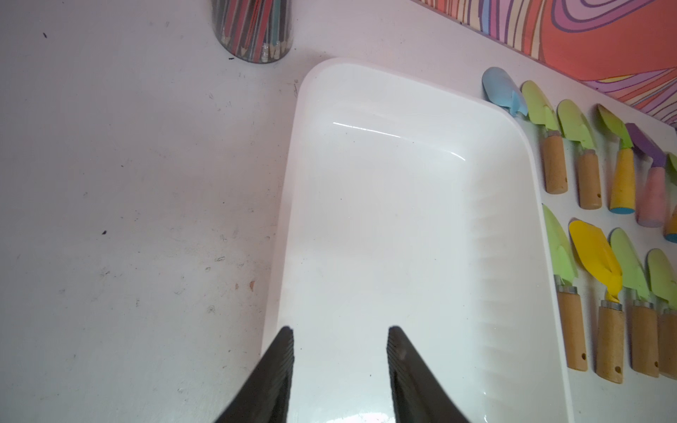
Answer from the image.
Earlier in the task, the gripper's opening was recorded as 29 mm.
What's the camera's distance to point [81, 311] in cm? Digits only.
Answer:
17.0
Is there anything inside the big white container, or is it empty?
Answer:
It's empty
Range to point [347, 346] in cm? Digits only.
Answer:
21.4
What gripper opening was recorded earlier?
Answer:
29 mm
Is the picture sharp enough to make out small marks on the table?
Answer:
Yes, the image is clear enough to see small specks and stains on the table.
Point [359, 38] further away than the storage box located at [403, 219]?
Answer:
Yes
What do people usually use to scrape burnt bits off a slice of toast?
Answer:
A butter knife
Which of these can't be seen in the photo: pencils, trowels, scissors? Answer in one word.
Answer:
Scissors
